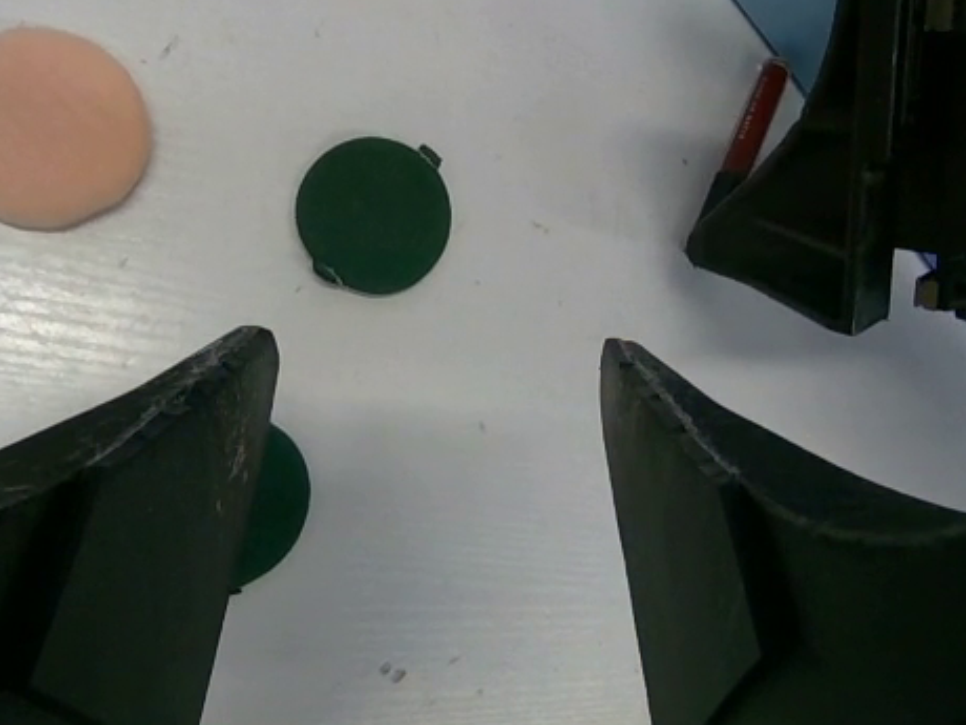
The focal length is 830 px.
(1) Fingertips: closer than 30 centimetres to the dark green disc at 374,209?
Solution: yes
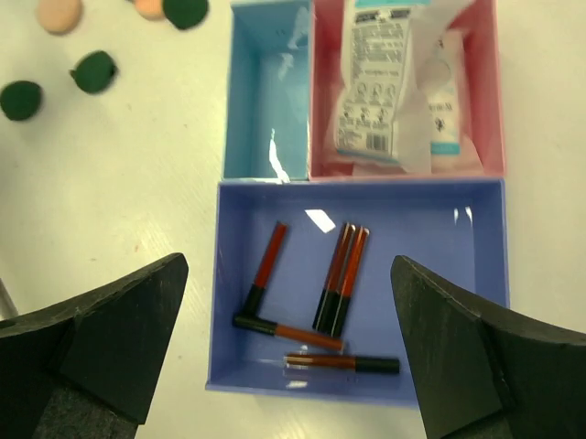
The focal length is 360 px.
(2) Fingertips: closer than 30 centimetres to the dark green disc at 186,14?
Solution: no
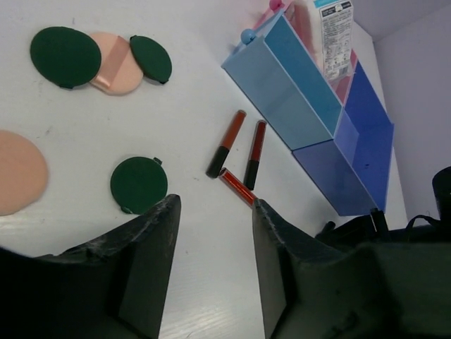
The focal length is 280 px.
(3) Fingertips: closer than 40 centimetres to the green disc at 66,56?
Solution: yes
